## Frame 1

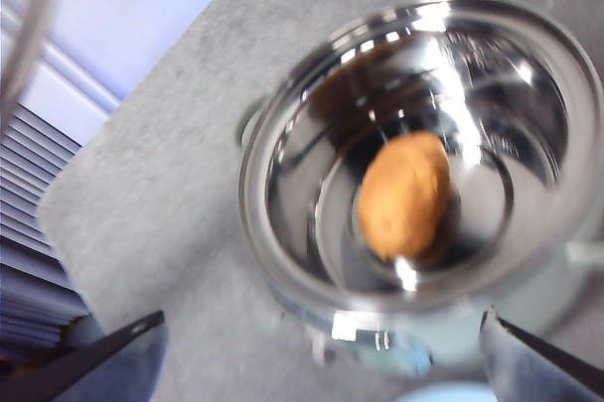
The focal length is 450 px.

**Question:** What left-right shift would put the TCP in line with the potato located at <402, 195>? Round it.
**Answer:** 2 inches right to line up with the potato located at <402, 195>.

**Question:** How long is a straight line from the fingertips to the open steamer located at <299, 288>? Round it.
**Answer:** The fingertips are 6 inches from the open steamer located at <299, 288>.

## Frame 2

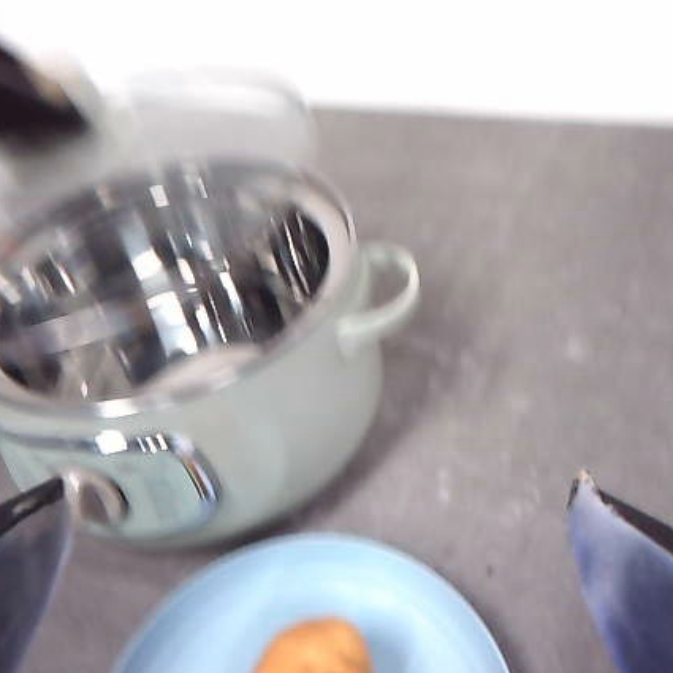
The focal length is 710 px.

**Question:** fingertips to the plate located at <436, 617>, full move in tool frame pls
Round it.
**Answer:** Go 2 inches right, 7 inches down and 7 inches forward.

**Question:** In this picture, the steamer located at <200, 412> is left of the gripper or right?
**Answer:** Left!

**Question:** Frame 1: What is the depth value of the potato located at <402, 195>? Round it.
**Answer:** The potato located at <402, 195> sits about 12 inches away.

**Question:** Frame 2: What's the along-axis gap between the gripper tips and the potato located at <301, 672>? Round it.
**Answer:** 5 inches.

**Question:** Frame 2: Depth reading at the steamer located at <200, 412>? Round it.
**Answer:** It's roughly 14 inches from the lens.

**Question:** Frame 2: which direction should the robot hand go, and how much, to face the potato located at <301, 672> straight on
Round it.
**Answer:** Move the gripper 0 inches left and 7 inches down.

